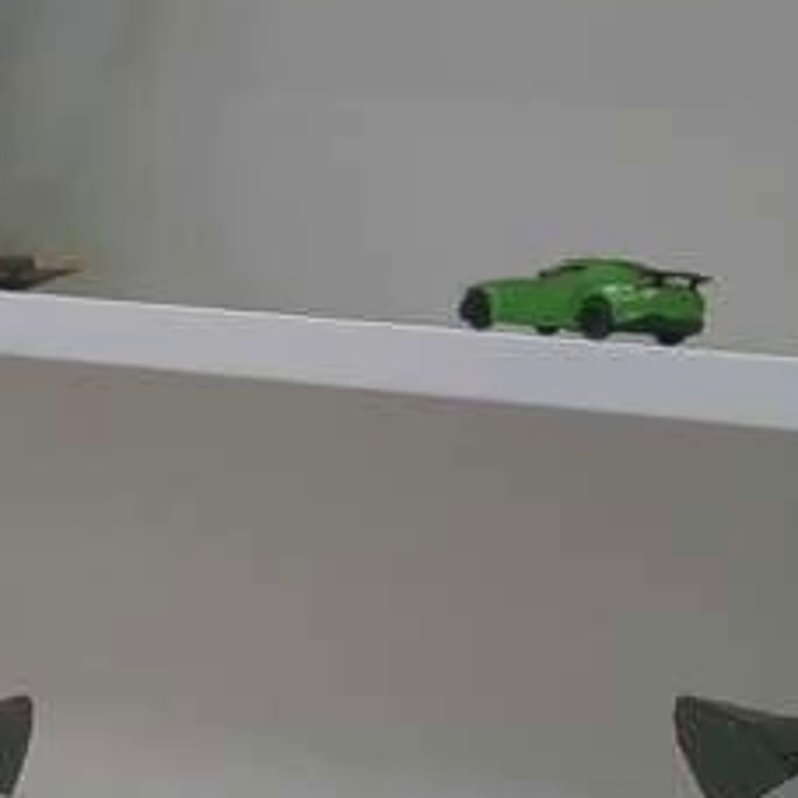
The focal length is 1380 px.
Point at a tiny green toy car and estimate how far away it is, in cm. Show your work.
Location: (603, 299)
Opposite edges: (469, 287), (706, 308)
Size in pixels = sqrt((706 - 469)^2 + (308 - 287)^2) = 238 px
Actual size: about 7.6 cm
Distance = focal length * actual size / size in pixels = 1380 * 7.6 / 238 = 44.1 cm
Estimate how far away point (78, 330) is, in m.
0.388
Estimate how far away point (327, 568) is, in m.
0.619
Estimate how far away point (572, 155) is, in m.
0.583
